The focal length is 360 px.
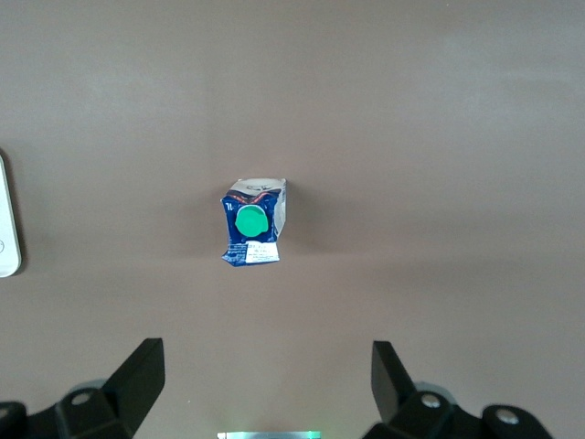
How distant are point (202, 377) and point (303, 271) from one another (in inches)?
10.75

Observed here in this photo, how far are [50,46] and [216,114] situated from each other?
10.12 inches

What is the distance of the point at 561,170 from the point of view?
0.557 metres

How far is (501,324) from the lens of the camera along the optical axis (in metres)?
0.615

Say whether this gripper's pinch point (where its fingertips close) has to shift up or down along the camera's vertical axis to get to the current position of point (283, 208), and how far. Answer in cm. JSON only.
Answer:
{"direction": "up", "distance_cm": 7.6}

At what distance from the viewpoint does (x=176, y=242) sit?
57.9cm

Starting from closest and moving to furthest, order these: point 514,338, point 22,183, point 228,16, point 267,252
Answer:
point 267,252 < point 228,16 < point 22,183 < point 514,338

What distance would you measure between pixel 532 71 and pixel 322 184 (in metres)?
0.356

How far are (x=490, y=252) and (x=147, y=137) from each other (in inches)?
22.95

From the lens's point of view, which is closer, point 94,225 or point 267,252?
point 267,252

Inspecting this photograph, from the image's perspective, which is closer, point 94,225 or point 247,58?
point 247,58

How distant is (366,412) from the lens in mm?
654

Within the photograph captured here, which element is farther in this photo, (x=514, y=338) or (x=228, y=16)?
(x=514, y=338)

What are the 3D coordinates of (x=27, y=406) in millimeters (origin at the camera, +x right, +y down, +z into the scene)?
(-489, 340, 643)

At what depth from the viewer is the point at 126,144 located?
1.784 feet

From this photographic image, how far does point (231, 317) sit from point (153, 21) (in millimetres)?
476

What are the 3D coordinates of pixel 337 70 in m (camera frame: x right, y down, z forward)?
(0.064, -0.222, 0.522)

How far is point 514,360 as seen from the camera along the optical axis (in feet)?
2.069

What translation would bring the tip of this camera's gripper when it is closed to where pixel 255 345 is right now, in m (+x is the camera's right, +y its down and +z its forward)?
(-0.058, 0.159, 0.458)

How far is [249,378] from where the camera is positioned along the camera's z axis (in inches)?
25.05

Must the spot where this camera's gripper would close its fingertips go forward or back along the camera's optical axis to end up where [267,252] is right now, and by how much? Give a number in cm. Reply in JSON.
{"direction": "forward", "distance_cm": 21.8}

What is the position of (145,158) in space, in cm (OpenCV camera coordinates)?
(-23.2, -9.7, 54.9)

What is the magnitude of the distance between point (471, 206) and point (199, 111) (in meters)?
0.453

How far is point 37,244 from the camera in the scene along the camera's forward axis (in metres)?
0.578

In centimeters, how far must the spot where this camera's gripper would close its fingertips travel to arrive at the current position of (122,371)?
6.5

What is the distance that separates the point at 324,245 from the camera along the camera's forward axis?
581 millimetres

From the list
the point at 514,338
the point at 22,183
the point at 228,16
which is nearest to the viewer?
the point at 228,16
